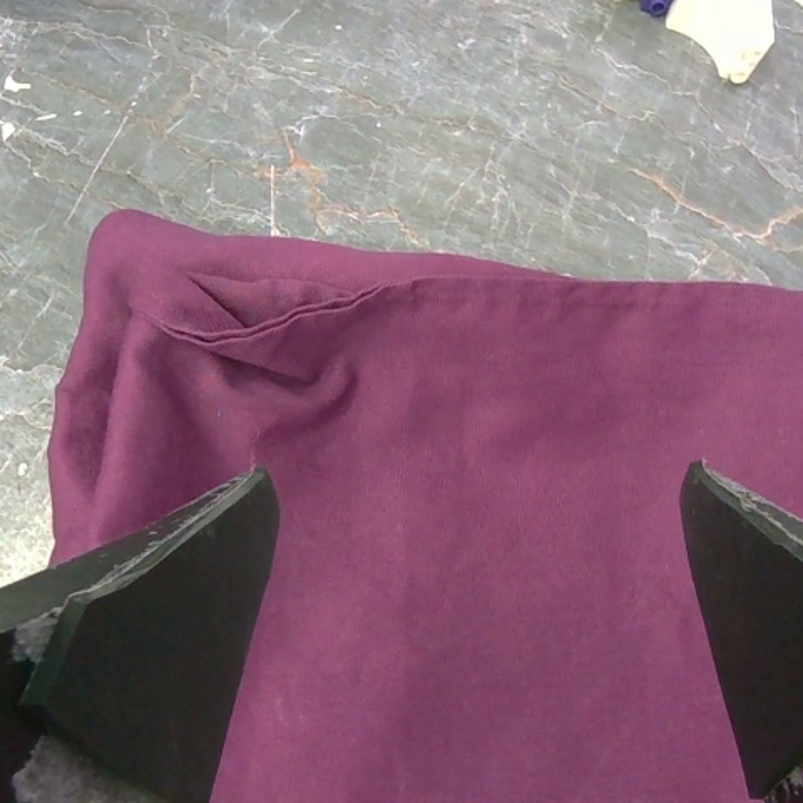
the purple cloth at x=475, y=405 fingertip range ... 108 mm
